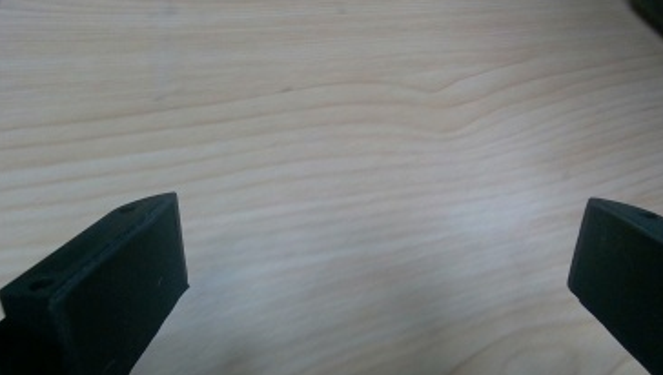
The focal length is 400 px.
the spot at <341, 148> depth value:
164 mm
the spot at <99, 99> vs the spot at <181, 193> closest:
The spot at <181, 193>
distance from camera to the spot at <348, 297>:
129 mm
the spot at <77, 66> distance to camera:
185 mm
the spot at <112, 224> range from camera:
74 mm
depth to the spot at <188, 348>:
117 mm
